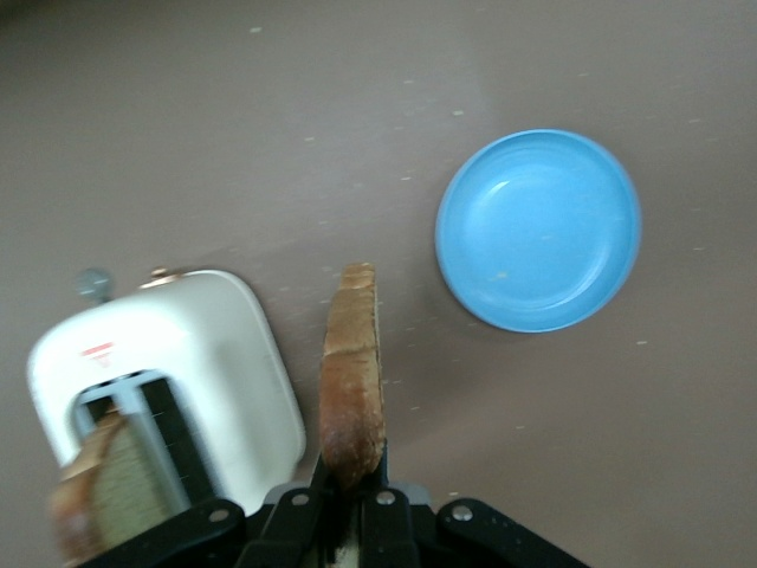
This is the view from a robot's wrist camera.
Query: For a 50 centimeters opening, is the blue plate narrow enough? Write 1 for yes and 0 for no.
Result: 1
Query: How much is the distance from the brown-crusted bread slice seen at (354, 376) to the white toaster seen at (191, 355)?
Result: about 22.6 centimeters
